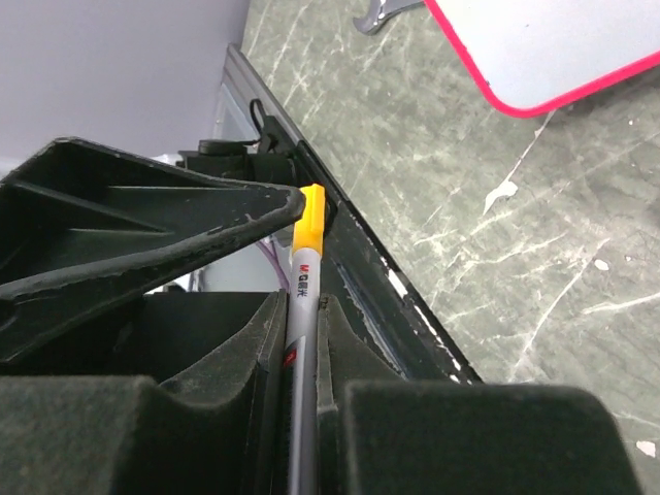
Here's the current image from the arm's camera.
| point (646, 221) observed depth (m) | 0.25 |
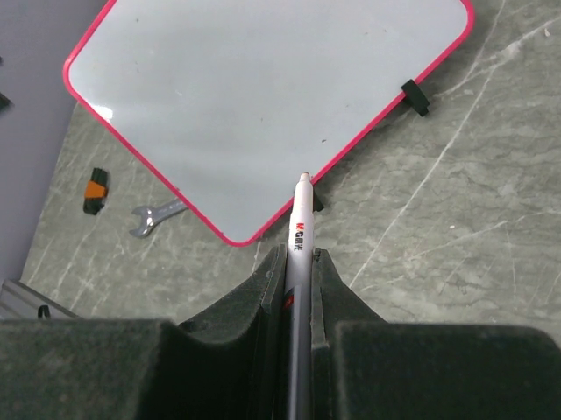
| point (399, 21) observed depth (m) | 0.35 |
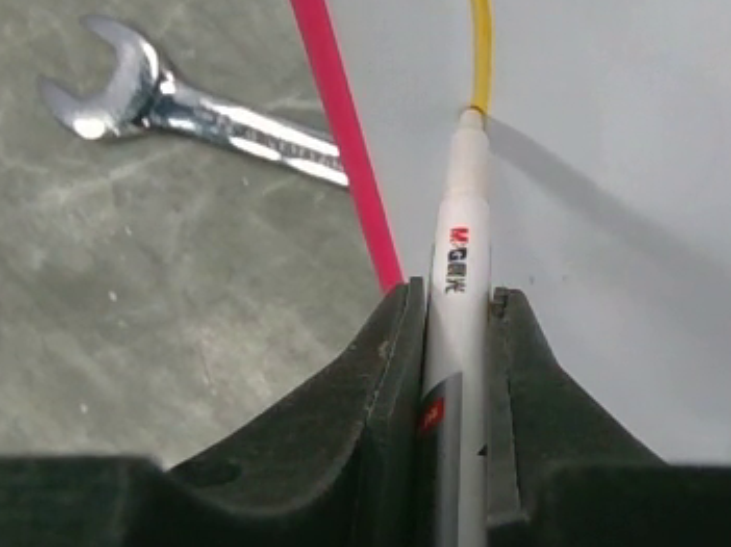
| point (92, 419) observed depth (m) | 0.37 |
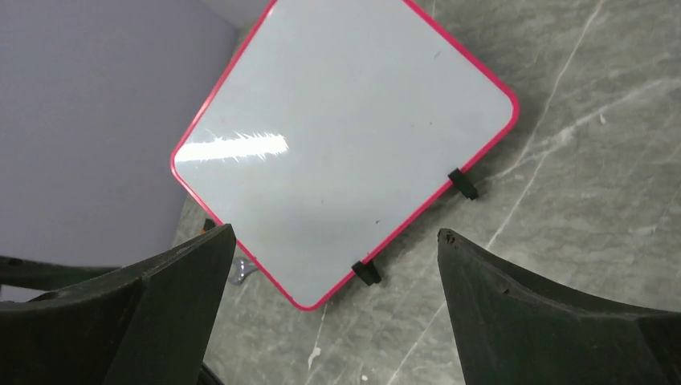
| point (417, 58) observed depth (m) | 0.34 |
